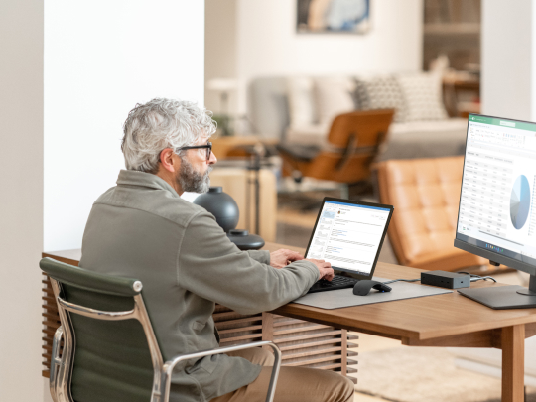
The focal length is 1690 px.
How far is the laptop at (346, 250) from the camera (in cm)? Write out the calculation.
Endpoints: (358, 201), (330, 290)
Physical size ≈ 25.5 cm
Size in the image = sqrt((358 - 330)^2 + (290 - 201)^2) = 93 px
Distance = focal length * physical size / size in the image = 1690 * 25.5 / 93 = 463.4 cm
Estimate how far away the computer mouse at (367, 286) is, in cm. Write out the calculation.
Endpoints: (353, 287), (391, 287)
Physical size ≈ 9.6 cm
Size in the image = 391 - 353 = 38 px
Distance = focal length * physical size / size in the image = 1690 * 9.6 / 38 = 426.9 cm
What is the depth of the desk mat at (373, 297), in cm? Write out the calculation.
Endpoints: (294, 301), (451, 291)
Physical size ≈ 39.5 cm
Size in the image = sqrt((451 - 294)^2 + (301 - 291)^2) = 157 px
Distance = focal length * physical size / size in the image = 1690 * 39.5 / 157 = 425.2 cm
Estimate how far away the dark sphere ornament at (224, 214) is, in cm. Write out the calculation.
Endpoints: (205, 192), (260, 248)
Physical size ≈ 25.7 cm
Size in the image = sqrt((260 - 205)^2 + (248 - 192)^2) = 78 px
Distance = focal length * physical size / size in the image = 1690 * 25.7 / 78 = 556.8 cm
